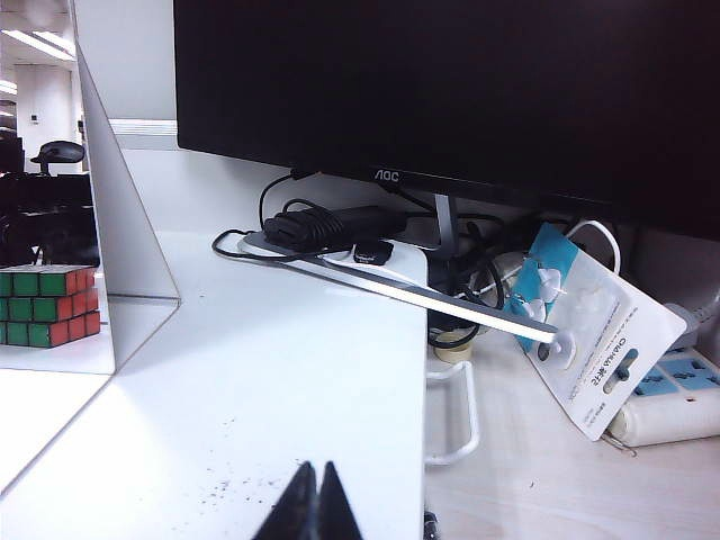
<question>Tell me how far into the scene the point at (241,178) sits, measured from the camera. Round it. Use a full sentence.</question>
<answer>The z-distance from the camera to the point at (241,178) is 0.62 metres.</answer>
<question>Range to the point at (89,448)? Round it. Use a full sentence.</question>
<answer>Measured from the camera, the point at (89,448) is 0.27 metres away.</answer>
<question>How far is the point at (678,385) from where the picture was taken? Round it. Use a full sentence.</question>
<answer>The distance from the camera to the point at (678,385) comes out to 0.35 metres.</answer>
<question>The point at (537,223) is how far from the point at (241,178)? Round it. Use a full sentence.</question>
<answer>Measured in 3D, the distance from the point at (241,178) to the point at (537,223) is 0.35 metres.</answer>
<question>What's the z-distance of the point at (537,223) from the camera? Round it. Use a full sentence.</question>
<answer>The camera is separated from the point at (537,223) by 0.52 metres.</answer>
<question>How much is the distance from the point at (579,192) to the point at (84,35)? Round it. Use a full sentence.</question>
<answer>Going straight from the point at (579,192) to the point at (84,35) covers 0.60 metres.</answer>
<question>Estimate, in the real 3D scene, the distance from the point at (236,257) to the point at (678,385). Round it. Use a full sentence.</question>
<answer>The point at (236,257) and the point at (678,385) are 0.38 metres apart.</answer>
